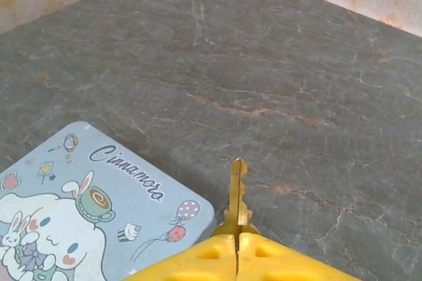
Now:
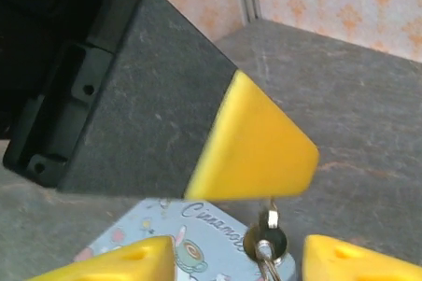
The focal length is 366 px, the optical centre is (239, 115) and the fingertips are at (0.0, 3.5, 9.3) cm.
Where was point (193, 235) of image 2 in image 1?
[102, 181]
